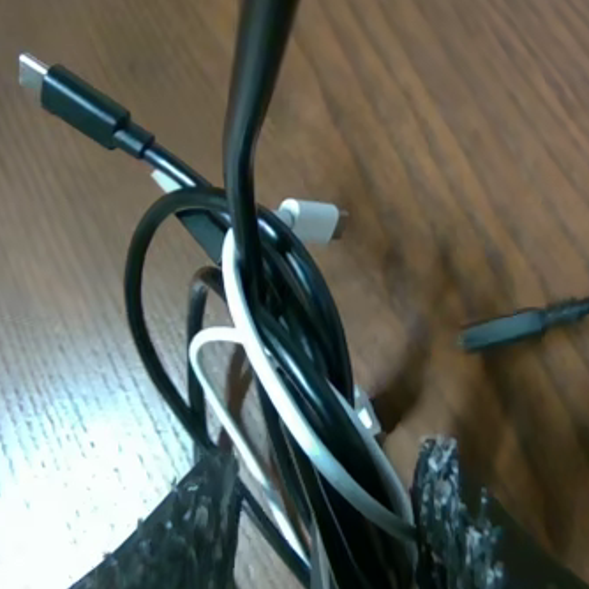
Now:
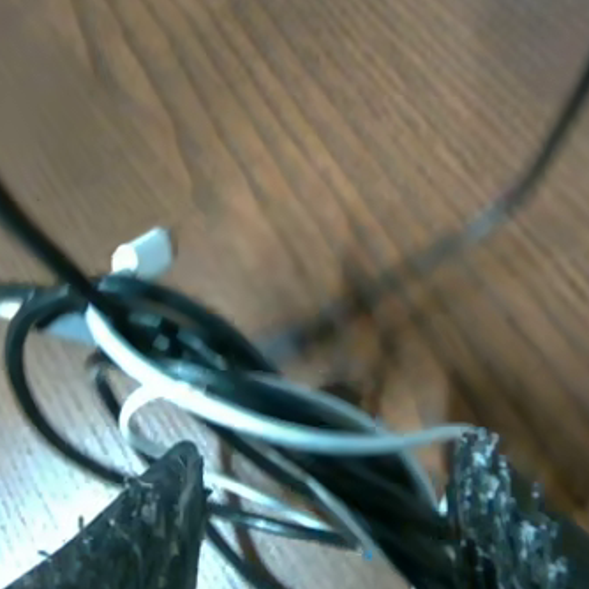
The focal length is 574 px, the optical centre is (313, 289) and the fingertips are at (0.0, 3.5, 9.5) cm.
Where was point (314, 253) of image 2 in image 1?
[388, 175]
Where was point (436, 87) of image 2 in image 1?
[538, 7]
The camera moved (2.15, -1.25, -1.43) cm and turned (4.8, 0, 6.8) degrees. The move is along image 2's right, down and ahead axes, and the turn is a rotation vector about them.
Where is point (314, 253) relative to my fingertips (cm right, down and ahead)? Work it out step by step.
Match in image 1: (388, 175)
Lens distortion: small
Corrected for the turn = (388, 175) rotated by (-4.8, 0, -6.8) degrees = (376, 216)
Shift in x = 376 - 314 = 62 px
Pixels from centre = 376 - 313 = 63 px
Depth = (focal length × move right - pixels from centre × move ahead) / shift = (574 × 2.15 - 63 × (-1.43)) / 62 = (1234.1 - (-90.09)) / 62 = 1324.19 / 62 = 21.4 cm
Right of the camera = (x - centre x) × depth / focal length = (314 - 313) × 21.4 / 574 = 0.0 cm
Down from the camera = (y - centre y) × depth / focal length = (253 - 289) × 21.4 / 574 = -1.3 cm
From the fingertips = (right, down, depth) - fingertips = (0.0, -1.3, 21.4) - (0.0, 3.5, 9.5) = (0.0, -4.8, 11.9) cm
Would the fingertips close on that exact spot? no
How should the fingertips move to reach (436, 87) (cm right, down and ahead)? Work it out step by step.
Match in image 1: (538, 7)
Lens distortion: small
Corrected for the turn = (538, 7) rotated by (-4.8, 0, -6.8) degrees = (499, 41)
Shift in x = 499 - 436 = 63 px
Pixels from centre = 499 - 313 = 186 px
Depth = (focal length × move right - pixels from centre × move ahead) / shift = (574 × 2.15 - 186 × (-1.43)) / 63 = (1234.1 - (-265.98)) / 63 = 1500.08 / 63 = 23.8 cm
Right of the camera = (x - centre x) × depth / focal length = (436 - 313) × 23.8 / 574 = 5.1 cm
Down from the camera = (y - centre y) × depth / focal length = (87 - 289) × 23.8 / 574 = -8.4 cm
From the fingertips = (right, down, depth) - fingertips = (5.1, -8.4, 23.8) - (0.0, 3.5, 9.5) = (5.1, -11.9, 14.3) cm
Would the fingertips close on that exact spot? no
